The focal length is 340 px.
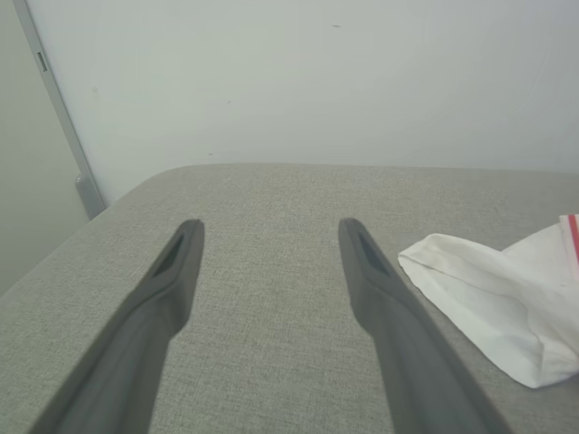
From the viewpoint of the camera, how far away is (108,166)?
83.1 centimetres

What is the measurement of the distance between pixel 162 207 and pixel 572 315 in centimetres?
38.9

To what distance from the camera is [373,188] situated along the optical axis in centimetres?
39.3

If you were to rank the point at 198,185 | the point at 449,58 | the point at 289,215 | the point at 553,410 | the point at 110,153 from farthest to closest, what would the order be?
the point at 110,153
the point at 449,58
the point at 198,185
the point at 289,215
the point at 553,410

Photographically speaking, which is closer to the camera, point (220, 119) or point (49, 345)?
point (49, 345)

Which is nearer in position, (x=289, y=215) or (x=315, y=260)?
(x=315, y=260)

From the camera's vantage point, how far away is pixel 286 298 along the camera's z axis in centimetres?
26.1

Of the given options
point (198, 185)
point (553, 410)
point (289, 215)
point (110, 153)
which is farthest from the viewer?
point (110, 153)

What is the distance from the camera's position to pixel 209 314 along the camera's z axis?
0.842 feet

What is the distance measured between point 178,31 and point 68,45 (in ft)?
0.84

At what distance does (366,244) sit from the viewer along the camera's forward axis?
0.304ft

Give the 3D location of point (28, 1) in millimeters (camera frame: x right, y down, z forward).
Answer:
(-517, -426, 629)

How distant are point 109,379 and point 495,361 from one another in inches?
8.56

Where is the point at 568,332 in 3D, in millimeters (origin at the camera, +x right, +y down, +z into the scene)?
(152, 63, 186)

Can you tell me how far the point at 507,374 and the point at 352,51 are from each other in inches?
20.19

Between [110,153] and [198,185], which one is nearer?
[198,185]

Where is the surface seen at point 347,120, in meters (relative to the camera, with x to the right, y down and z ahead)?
(0.105, -0.178, 0.625)

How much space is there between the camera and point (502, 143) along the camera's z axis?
58.2 centimetres

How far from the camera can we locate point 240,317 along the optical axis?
0.25 metres

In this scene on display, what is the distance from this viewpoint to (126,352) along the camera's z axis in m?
0.07

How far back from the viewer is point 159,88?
67.8 cm

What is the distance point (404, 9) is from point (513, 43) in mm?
171

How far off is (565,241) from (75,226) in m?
0.92
